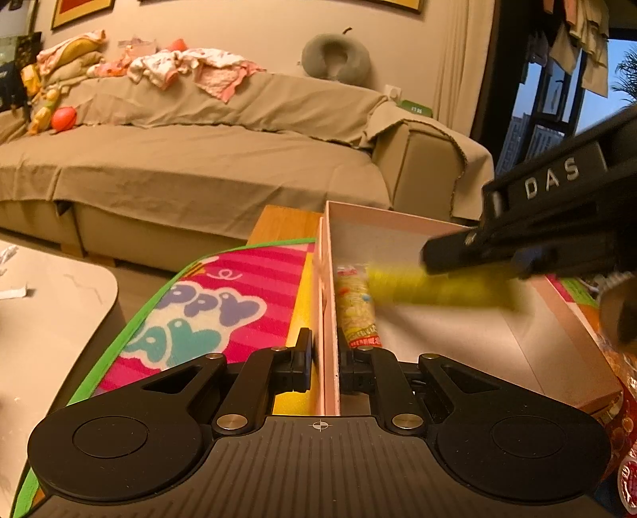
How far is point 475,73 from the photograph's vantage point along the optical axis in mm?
825

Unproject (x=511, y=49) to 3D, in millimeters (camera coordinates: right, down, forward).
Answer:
(764, -847, 759)

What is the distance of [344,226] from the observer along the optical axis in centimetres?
24.1

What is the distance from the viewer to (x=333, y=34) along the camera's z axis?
1.106m

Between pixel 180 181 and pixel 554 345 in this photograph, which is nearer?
pixel 554 345

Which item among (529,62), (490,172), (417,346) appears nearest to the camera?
(417,346)

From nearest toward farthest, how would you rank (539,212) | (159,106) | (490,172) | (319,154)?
(539,212)
(490,172)
(319,154)
(159,106)

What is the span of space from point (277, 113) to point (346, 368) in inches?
50.46

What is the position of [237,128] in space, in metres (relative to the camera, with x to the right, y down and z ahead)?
(-0.327, -0.539, 1.081)

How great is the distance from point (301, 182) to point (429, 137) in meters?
0.345

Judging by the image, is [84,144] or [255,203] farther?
[84,144]

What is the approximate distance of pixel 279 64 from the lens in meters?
1.225

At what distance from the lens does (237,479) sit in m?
0.044

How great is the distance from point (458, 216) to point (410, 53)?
1012mm

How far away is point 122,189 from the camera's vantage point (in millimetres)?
736

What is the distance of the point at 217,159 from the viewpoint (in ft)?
2.543

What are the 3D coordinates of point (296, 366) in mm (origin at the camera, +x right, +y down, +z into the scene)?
(-7, 33, 92)

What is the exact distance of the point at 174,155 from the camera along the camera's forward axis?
0.778 metres

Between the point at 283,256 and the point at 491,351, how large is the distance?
20.3 centimetres

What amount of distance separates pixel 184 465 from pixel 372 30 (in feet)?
5.298

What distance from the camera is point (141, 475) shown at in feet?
0.132

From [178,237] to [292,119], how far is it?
715 mm

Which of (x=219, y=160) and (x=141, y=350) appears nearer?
(x=141, y=350)
